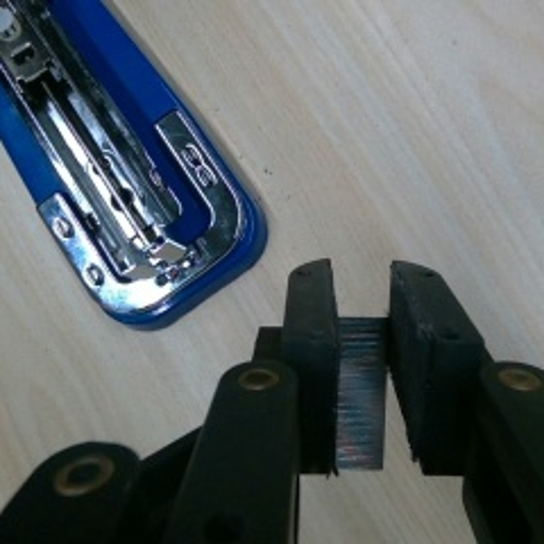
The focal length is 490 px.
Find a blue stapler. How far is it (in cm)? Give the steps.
Pixel: (150, 216)
Edge pixels: (26, 180), (162, 82)
Span in the image = sqrt((162 - 26)^2 + (180 - 82)^2) = 168 px
True span: about 5.2 cm
Distance = focal length * true span / span in the image = 490 * 5.2 / 168 = 15.2 cm
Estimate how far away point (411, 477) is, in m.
0.150
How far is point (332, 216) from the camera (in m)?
0.159
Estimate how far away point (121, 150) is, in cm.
14.9
